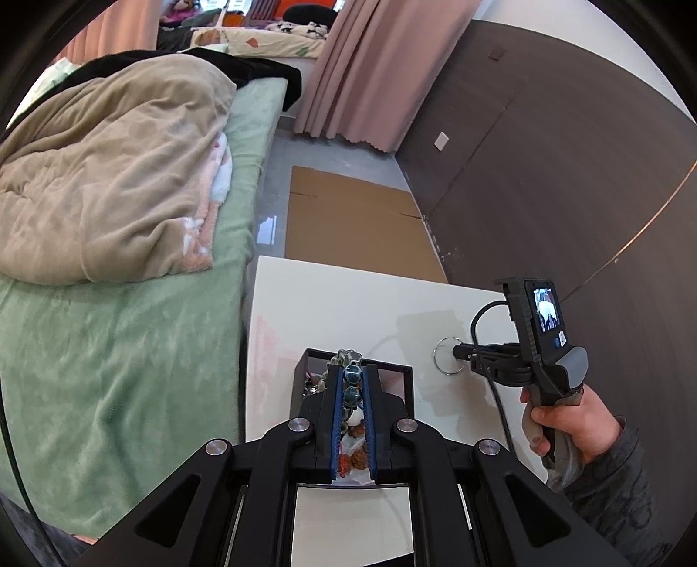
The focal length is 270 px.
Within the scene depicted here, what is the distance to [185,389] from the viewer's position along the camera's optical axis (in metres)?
0.219

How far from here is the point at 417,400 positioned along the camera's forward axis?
11.79 inches

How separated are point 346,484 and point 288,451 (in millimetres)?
156

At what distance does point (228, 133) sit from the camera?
0.475 m

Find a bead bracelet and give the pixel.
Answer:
(351, 376)

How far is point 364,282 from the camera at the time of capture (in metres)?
0.366

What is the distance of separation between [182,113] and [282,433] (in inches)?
21.79

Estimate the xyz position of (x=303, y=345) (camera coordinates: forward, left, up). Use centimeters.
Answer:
(28.8, 5.2, -4.6)

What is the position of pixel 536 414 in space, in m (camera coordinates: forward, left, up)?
(0.208, -0.190, -0.113)

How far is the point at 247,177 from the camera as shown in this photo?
0.424 metres

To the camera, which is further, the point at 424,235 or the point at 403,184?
the point at 403,184

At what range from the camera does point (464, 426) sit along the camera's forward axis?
0.979 ft

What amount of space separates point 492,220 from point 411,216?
1.623 ft

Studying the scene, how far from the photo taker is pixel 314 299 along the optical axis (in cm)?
32.5

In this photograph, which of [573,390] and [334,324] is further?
[334,324]

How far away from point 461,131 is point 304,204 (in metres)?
0.844

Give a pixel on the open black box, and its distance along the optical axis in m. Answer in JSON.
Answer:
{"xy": [301, 375], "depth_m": 0.219}

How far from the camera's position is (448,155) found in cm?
113.3

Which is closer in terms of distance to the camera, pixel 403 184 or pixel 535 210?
pixel 535 210
